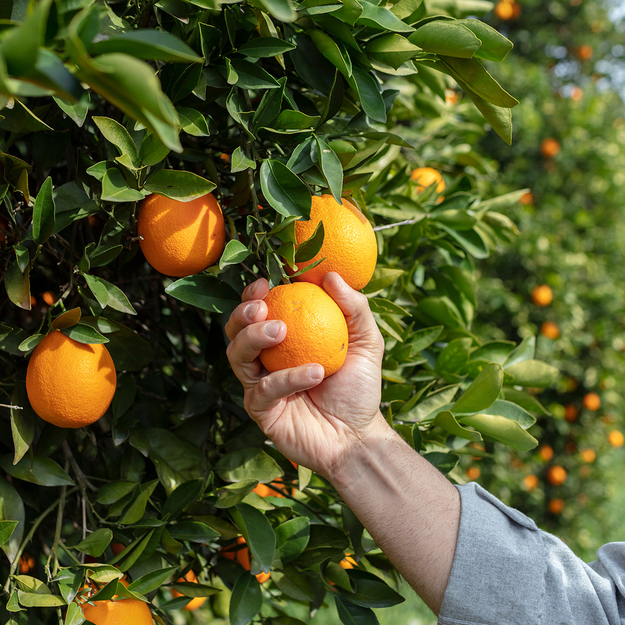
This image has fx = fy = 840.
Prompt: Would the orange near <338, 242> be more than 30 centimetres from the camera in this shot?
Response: yep

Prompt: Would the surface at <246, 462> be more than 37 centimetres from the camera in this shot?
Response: yep

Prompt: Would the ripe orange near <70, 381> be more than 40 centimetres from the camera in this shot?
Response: yep

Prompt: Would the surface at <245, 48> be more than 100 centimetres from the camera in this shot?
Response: nope

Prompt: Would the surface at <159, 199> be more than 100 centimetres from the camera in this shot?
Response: nope

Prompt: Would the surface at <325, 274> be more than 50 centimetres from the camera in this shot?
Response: yep

